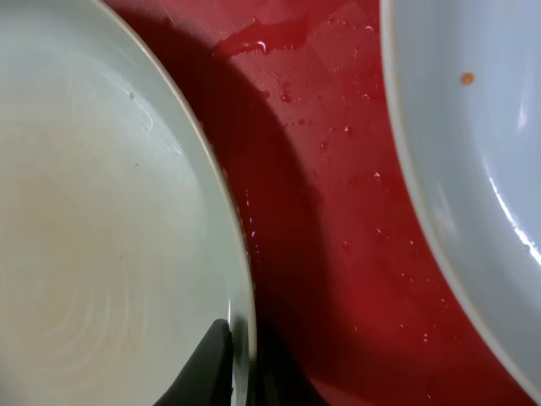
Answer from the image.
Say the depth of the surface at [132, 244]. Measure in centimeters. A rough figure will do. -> 10 centimeters
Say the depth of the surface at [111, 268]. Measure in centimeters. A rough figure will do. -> 11 centimeters
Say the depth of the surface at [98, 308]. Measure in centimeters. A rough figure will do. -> 11 centimeters
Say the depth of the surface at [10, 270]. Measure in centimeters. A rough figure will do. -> 12 centimeters
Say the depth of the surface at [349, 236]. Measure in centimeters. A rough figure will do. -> 9 centimeters
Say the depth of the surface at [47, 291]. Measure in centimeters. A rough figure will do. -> 12 centimeters
